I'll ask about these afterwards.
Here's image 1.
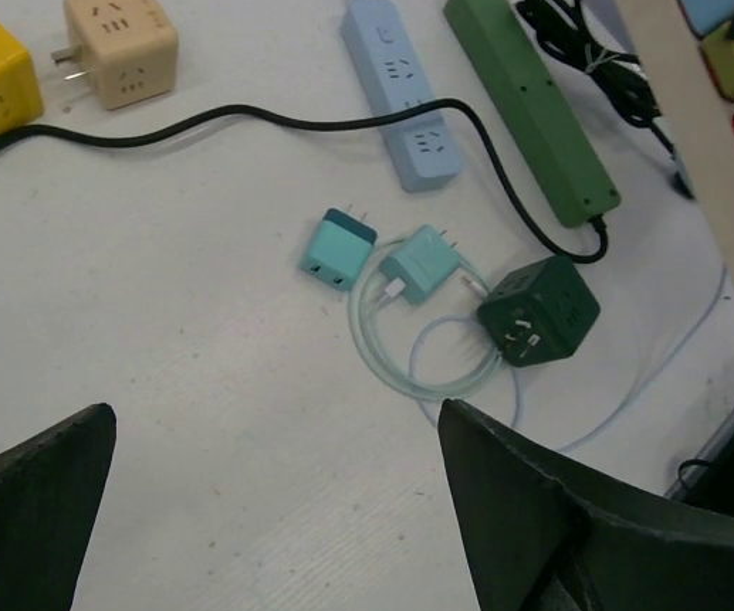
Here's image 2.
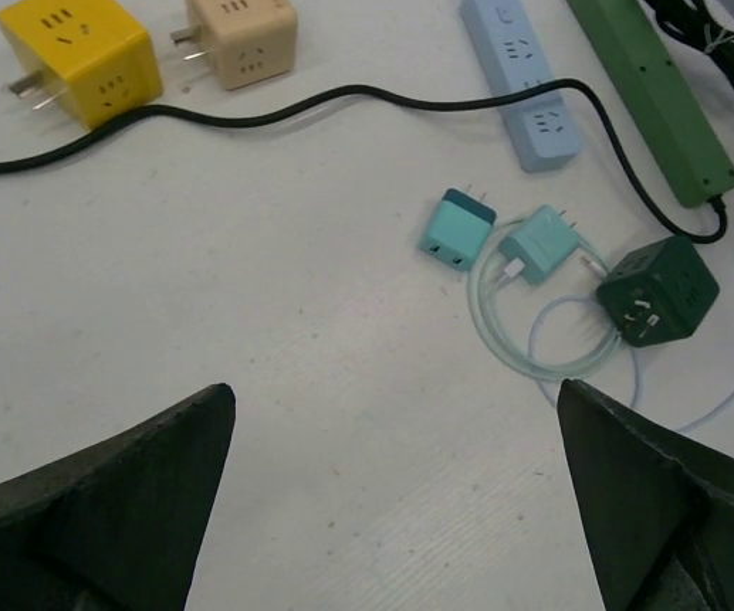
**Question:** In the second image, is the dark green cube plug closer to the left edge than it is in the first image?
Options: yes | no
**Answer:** no

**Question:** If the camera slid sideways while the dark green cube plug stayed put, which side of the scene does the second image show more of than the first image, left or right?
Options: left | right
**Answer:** left

